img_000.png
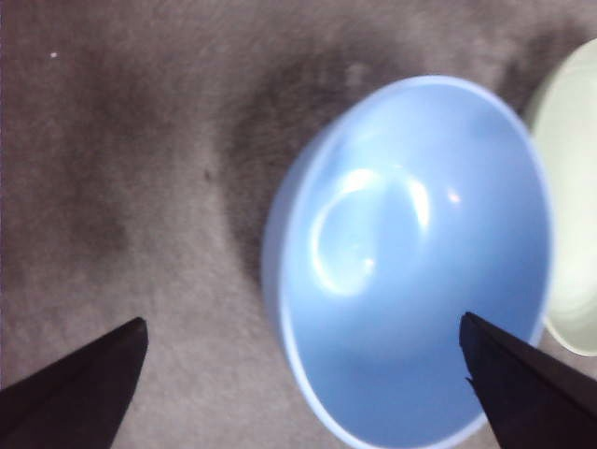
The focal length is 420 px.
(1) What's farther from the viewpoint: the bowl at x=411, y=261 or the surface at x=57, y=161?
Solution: The bowl at x=411, y=261.
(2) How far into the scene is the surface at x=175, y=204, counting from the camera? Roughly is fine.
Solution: 16 cm.
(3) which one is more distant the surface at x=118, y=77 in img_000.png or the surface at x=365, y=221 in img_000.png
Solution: The surface at x=365, y=221 in img_000.png.
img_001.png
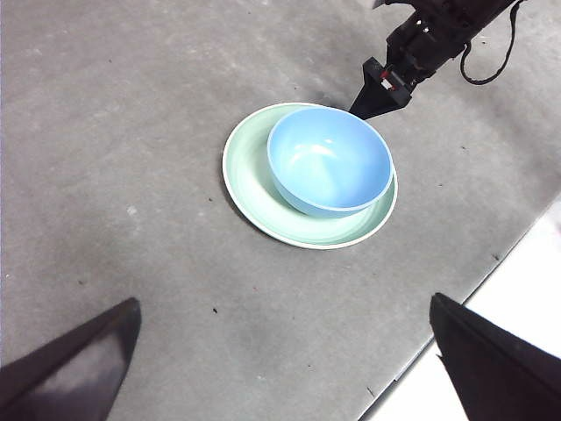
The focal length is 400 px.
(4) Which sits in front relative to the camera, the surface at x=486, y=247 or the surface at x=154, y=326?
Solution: The surface at x=154, y=326.
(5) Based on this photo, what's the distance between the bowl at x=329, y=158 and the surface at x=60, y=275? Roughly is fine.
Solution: 30 cm.
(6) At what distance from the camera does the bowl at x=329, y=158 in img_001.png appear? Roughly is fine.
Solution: 47 cm.
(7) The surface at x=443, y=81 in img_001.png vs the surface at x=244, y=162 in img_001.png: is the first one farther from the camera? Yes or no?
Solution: Yes.
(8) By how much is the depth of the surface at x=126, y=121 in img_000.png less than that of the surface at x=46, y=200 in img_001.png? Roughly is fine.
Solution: 25 cm.
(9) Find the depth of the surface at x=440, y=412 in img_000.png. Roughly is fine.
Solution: 16 cm.
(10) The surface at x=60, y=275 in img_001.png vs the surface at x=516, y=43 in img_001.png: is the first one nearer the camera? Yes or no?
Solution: Yes.
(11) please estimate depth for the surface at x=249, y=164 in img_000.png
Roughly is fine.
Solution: 18 cm.
